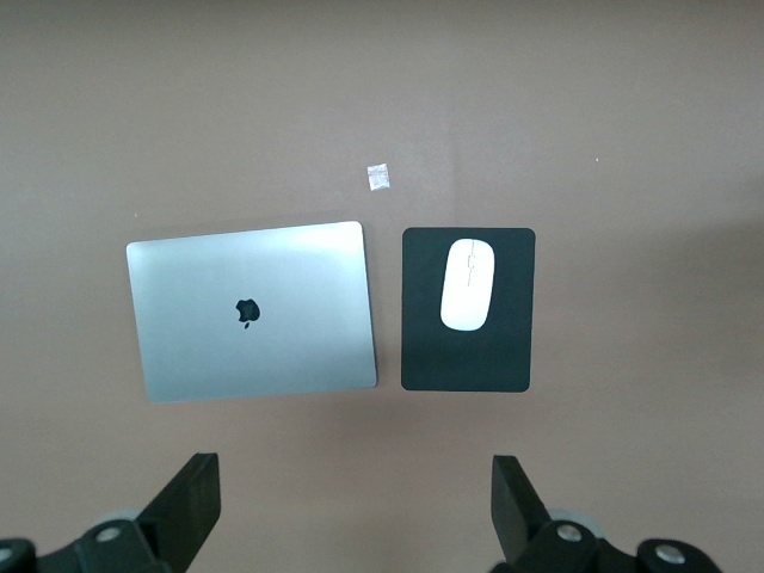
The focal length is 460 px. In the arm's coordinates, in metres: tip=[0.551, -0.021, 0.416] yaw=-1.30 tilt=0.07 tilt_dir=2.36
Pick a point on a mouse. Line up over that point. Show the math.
Mouse: pixel (468, 281)
Spot straight below the gripper: (398, 299)
Offset right in the image ~ 0.087 m
Offset up in the image ~ 0.022 m
Image right, in the arm's axes = (cos(yaw), sin(yaw)) = (cos(-1.30), sin(-1.30)) = (0.267, -0.964)
Image up, in the arm's axes = (-sin(yaw), cos(yaw)) = (0.964, 0.267)
Move = offset right * image right + offset up * image up = 0.087 * (0.267, -0.964) + 0.022 * (0.964, 0.267) = (0.044, -0.078) m
Goal = tip + move = (0.551, -0.021) + (0.044, -0.078) = (0.595, -0.099) m
Distance to move = sqrt(0.044**2 + (-0.078)**2) = 0.090 m
Already lined up (within 0.02 m)? 0.090 >= 0.02, so no
